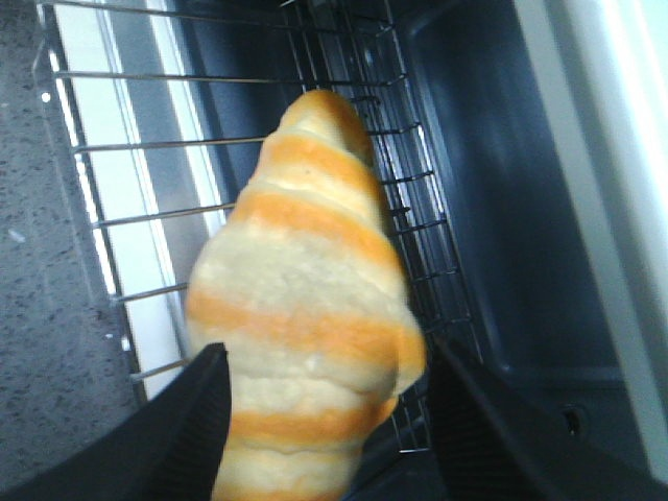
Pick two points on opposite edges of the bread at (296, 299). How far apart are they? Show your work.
Physical size ≈ 7.2 cm
Opposite edges: (187, 316), (404, 283)
Size in the image = √((404 - 187)² + (316 - 283)²) = 219 px
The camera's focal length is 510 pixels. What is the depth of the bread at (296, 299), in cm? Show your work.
Distance from the camera = focal length × physical size / size in the image = 510 × 7.2 / 219 = 16.8 cm
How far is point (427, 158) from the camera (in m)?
0.337
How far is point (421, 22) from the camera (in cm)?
32.5
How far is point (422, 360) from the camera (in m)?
0.162
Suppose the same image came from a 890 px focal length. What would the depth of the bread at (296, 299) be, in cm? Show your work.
Distance from the camera = focal length × physical size / size in the image = 890 × 7.2 / 219 = 29.3 cm
